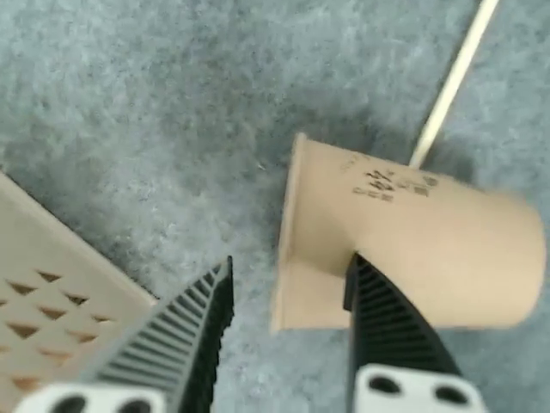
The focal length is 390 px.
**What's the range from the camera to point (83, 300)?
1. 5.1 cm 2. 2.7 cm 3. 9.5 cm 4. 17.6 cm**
4

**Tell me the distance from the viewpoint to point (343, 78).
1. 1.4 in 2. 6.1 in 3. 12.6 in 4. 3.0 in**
2

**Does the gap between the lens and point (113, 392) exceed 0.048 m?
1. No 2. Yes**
2

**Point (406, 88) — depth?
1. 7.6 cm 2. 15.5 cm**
2

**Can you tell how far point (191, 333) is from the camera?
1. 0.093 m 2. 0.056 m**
1

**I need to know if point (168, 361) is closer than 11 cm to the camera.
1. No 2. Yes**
2

